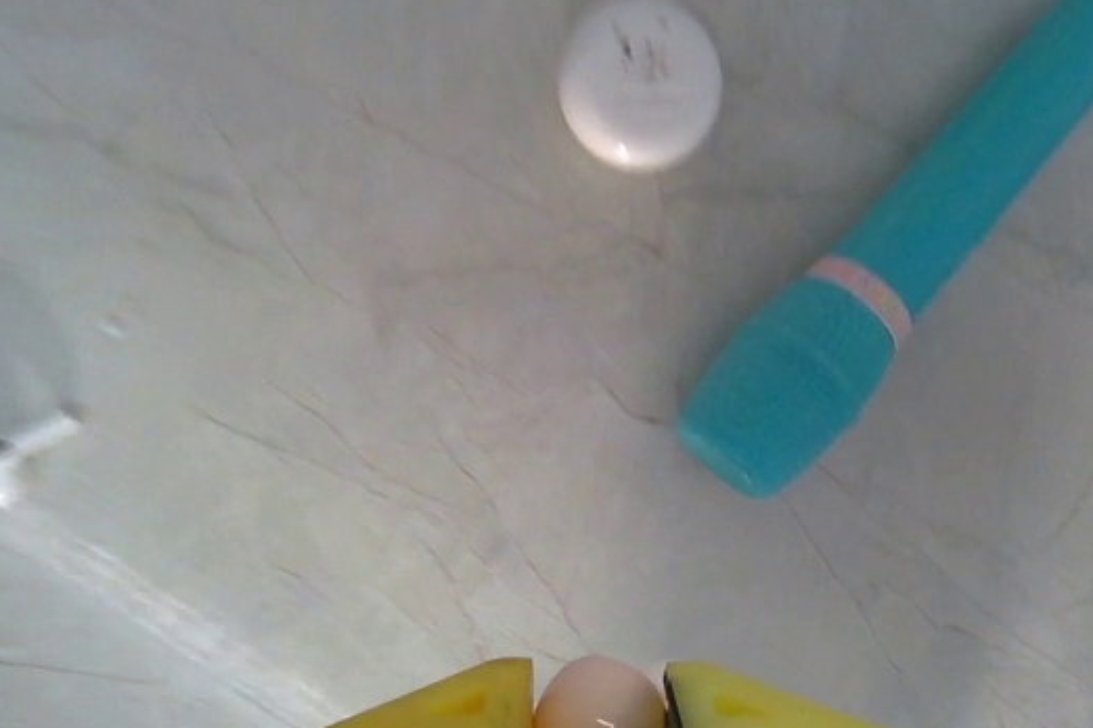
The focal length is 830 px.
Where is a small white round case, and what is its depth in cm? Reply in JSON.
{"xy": [637, 82], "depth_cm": 23.6}
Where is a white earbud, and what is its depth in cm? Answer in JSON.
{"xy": [11, 461], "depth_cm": 22.7}
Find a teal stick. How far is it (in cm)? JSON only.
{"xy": [932, 245], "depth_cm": 24.5}
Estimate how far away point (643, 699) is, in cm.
8.8
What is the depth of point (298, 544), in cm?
24.6
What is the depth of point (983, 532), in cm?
29.6
